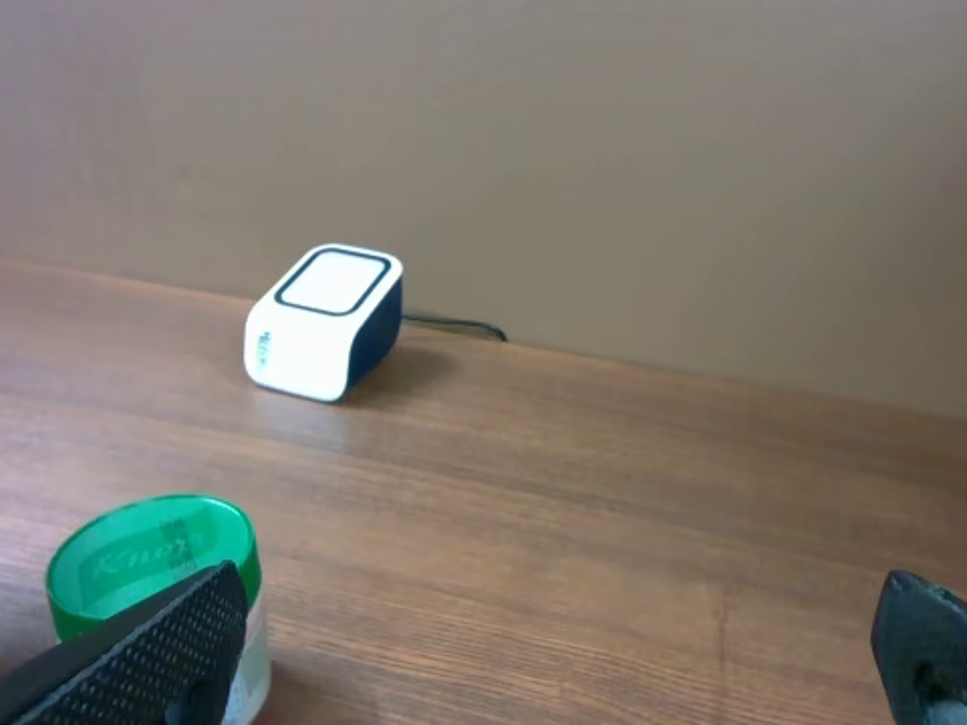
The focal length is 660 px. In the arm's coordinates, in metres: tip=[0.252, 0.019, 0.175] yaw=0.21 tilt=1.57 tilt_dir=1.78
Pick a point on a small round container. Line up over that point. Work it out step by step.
Small round container: at (184, 532)
Spot straight below the gripper: below the image
Gap right in the image ~ -0.127 m
Gap up in the image ~ 0.118 m
Image right, in the arm's axes = (cos(yaw), sin(yaw)) = (cos(0.21), sin(0.21)) = (0.978, 0.208)
Image up, in the arm's axes = (-sin(yaw), cos(yaw)) = (-0.208, 0.978)
Move = gap right * image right + gap up * image up = -0.127 * (0.978, 0.208) + 0.118 * (-0.208, 0.978) = (-0.149, 0.089) m
Goal = tip + move = (0.252, 0.019) + (-0.149, 0.089) = (0.103, 0.108) m
Length of the move = sqrt((-0.149)**2 + 0.089**2) = 0.174 m
Lined up before the move (within 0.02 m)? 0.174 >= 0.02, so no
